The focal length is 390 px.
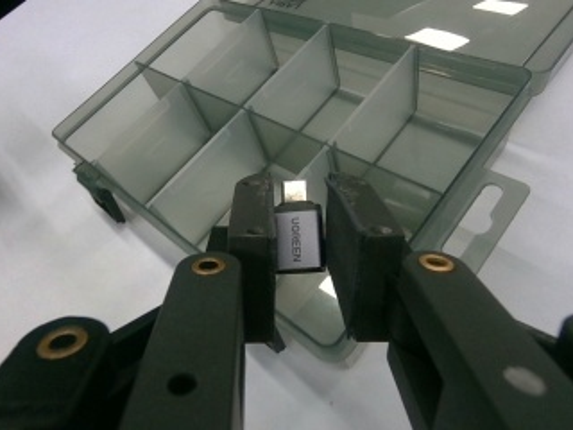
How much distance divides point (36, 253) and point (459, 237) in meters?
0.225

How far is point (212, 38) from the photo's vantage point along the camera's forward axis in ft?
0.829

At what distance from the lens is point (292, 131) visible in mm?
167

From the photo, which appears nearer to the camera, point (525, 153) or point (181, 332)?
point (181, 332)

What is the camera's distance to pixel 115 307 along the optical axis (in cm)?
19.0

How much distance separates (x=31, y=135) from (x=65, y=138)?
0.110 meters

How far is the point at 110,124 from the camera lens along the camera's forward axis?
8.87 inches

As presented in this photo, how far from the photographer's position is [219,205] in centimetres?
19.6

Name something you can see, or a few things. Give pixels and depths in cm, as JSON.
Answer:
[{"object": "small grey adapter", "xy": [299, 240], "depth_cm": 9.2}]

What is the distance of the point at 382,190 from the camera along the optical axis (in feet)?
0.503

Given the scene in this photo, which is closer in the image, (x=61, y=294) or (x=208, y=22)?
(x=61, y=294)

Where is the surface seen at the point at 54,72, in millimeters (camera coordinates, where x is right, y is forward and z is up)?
(-204, 333, 126)

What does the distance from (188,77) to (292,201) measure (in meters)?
0.142

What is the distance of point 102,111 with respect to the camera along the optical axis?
0.727ft

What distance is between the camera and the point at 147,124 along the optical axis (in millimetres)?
199

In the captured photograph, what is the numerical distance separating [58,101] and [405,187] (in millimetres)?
291

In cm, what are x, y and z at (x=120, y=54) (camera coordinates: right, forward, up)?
(-13.8, 31.8, 13.4)

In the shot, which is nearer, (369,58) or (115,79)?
(369,58)
